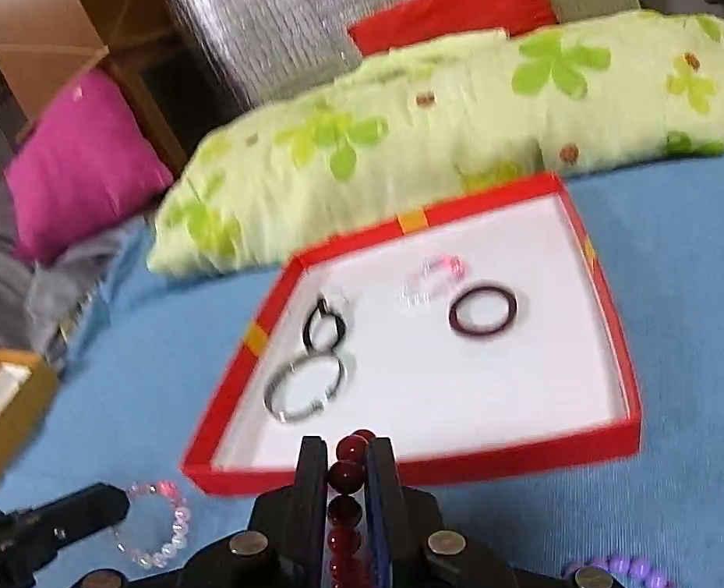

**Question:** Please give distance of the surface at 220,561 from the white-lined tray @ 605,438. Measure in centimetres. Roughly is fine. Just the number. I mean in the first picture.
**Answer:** 18

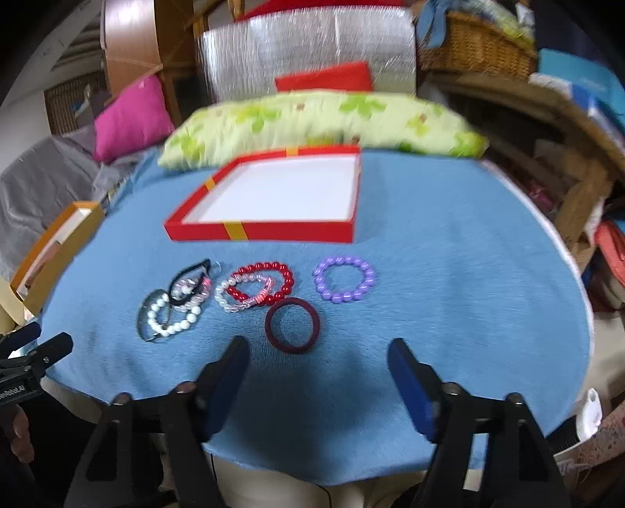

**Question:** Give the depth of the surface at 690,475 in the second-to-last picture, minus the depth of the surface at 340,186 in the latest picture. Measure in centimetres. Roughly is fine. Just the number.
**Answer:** -19

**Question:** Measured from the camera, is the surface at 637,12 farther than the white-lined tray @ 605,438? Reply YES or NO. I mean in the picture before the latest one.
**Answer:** YES

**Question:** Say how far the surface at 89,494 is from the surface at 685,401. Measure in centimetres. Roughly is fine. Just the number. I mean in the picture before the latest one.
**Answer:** 29

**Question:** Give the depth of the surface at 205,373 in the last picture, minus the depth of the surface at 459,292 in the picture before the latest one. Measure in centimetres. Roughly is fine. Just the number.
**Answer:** -26

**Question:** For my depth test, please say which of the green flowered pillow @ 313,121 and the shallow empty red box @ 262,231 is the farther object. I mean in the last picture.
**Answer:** green flowered pillow

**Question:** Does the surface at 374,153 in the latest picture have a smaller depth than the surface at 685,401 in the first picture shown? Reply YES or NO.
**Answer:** NO

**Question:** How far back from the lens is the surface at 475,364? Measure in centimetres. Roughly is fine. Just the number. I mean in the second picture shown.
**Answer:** 15

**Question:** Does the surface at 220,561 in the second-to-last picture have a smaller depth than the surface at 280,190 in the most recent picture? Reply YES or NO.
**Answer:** YES

